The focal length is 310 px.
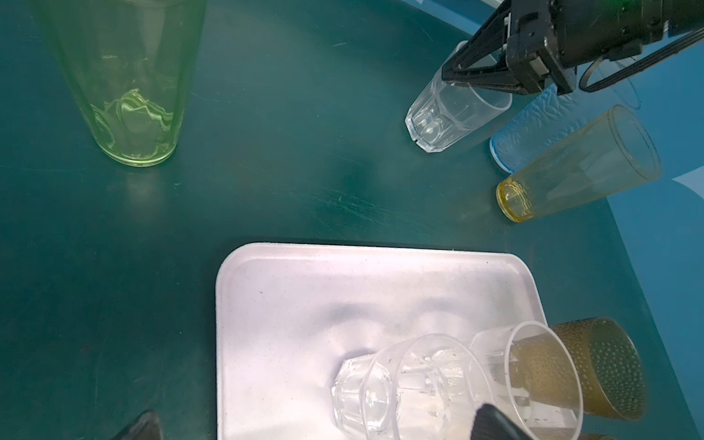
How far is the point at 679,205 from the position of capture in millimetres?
592

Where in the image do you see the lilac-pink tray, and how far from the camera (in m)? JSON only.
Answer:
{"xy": [287, 299], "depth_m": 0.246}

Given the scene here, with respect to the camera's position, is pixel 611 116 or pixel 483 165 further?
pixel 483 165

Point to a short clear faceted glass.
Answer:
[449, 116]

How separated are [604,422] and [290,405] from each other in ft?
1.375

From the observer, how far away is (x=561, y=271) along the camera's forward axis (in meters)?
0.473

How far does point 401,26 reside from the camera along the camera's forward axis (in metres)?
0.474

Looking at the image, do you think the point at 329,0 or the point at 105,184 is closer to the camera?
the point at 105,184

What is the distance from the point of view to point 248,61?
1.006 ft

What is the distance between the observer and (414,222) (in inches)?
13.90

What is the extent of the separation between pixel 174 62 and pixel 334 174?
7.19 inches

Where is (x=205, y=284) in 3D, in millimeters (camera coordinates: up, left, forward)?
(-45, 110, 218)

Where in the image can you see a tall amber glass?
(577, 163)

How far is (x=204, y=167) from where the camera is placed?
0.810ft

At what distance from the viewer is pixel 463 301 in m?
0.349

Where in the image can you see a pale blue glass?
(521, 129)

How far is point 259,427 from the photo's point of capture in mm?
205

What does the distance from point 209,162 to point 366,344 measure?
7.84 inches

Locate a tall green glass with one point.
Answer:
(124, 60)

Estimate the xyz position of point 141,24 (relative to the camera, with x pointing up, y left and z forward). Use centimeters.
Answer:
(7.7, 8.9, 12.4)

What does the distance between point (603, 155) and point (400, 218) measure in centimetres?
21.5

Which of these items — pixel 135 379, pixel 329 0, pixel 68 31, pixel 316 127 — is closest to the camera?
pixel 68 31
